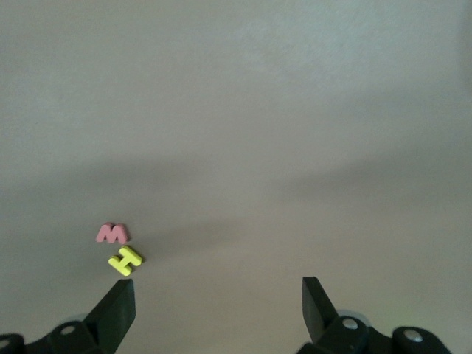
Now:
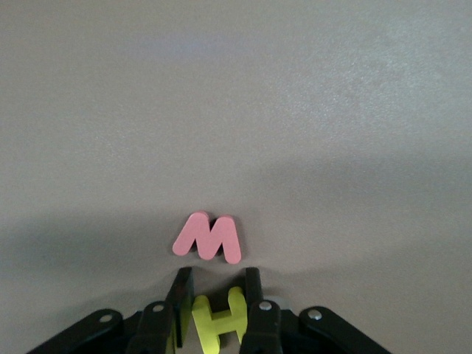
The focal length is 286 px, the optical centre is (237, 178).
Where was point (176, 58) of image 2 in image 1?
[87, 158]
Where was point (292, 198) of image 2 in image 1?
[147, 215]
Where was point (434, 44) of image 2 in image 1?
[205, 147]
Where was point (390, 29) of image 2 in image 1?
[184, 141]
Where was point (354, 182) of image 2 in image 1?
[174, 207]
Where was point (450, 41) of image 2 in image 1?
[212, 145]
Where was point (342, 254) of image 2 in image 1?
[172, 237]
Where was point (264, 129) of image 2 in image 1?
[131, 187]
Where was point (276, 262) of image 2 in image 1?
[143, 241]
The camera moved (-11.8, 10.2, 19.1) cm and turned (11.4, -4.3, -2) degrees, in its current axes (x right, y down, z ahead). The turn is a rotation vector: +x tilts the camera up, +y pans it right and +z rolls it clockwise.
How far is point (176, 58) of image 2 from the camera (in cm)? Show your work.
Same point in image 1: (87, 158)
Lens distortion: small
Corrected for the turn = (87, 158) rotated by (-11.4, 4.3, 2) degrees = (113, 210)
Parallax in y = 210 − 58 = 152 px
Pixels from centre = 210 − 178 = 32 px
Depth = (focal length × move down − pixels from centre × move ahead) ÷ parallax = (286 × 10.2 − 32 × 19.1) ÷ 152 = (2917.2 − 611.2) ÷ 152 = 2306 ÷ 152 = 15.2 cm
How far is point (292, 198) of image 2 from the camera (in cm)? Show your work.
Same point in image 1: (147, 215)
Lens distortion: small
Corrected for the turn = (147, 215) rotated by (-11.4, 4.3, 2) degrees = (164, 271)
Parallax in x = 164 − 292 = -128 px
Pixels from centre = 164 − 237 = -73 px
Depth = (focal length × move right − pixels from centre × move ahead) ÷ parallax = (286 × (-11.8) − (-73) × 19.1) ÷ (-128) = (-3374.8 − (-1394.3)) ÷ (-128) = -1980.5 ÷ (-128) = 15.5 cm
